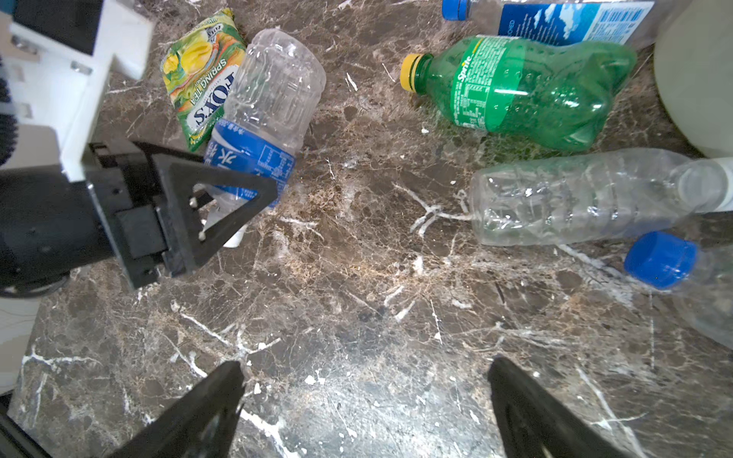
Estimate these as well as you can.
Drawing a vertical line through the green bottle near (527, 87), how many of the yellow-green snack packet near (202, 75) and the green bottle near (527, 87) lie strictly to its right in the picture: none or one?
Answer:
none
A curtain drawn sideways across the camera's view hides the blue-labelled bottle near (567, 19) sooner than the yellow-green snack packet near (202, 75). Was it drawn from the right or left?
Answer:
right
Suppose the yellow-green snack packet near (202, 75) and the green bottle near (527, 87) were aligned directly in front of the lens, one behind the other. Which would hide the other, the yellow-green snack packet near (202, 75) or the green bottle near (527, 87)?
Answer:
the green bottle
Claim one: the green bottle near (527, 87) sits left of the blue-capped bottle near (662, 260). Claim two: the green bottle near (527, 87) sits right of the blue-capped bottle near (662, 260). Which claim is false, the first claim or the second claim?
Answer:
the second claim
